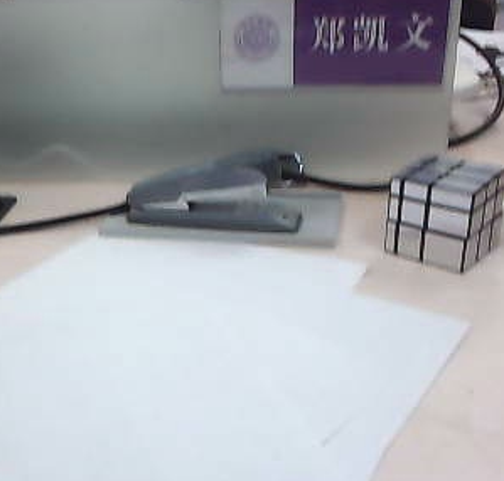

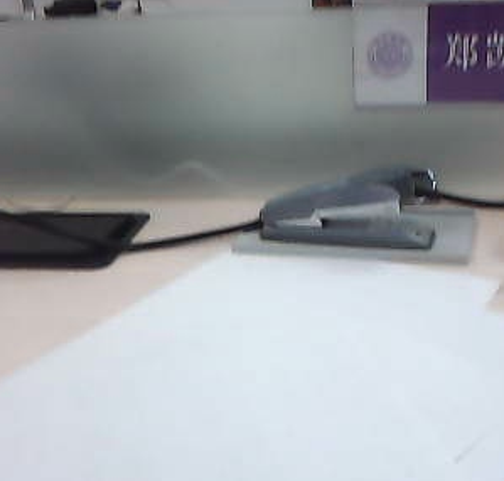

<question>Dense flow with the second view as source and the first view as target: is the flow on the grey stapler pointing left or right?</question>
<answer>left</answer>
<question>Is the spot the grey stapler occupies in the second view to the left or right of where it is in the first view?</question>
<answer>right</answer>
